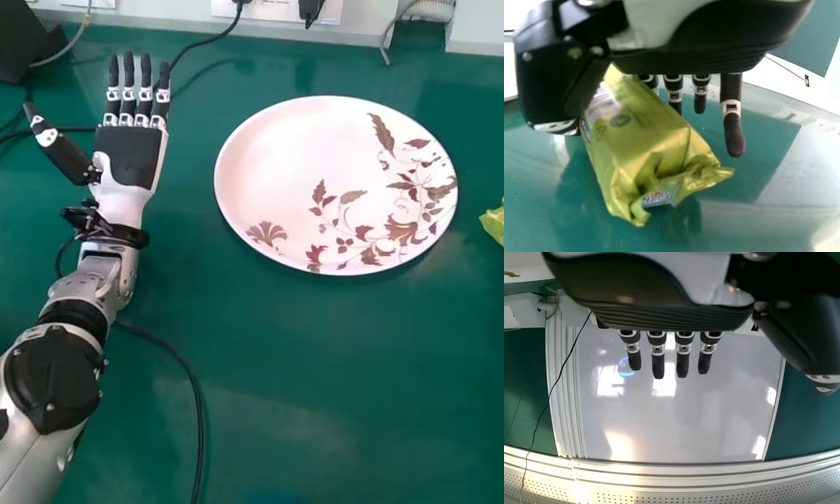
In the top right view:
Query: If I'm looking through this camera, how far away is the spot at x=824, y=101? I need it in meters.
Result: I'd say 0.591 m.
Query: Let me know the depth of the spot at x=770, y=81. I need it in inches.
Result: About 22.2 in.
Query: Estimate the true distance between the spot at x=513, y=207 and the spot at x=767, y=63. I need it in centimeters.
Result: My estimate is 65.2 cm.
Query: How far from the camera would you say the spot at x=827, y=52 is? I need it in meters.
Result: Depth: 0.593 m.
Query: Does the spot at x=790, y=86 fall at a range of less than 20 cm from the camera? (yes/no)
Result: no
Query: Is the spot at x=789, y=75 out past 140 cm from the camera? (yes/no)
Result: no
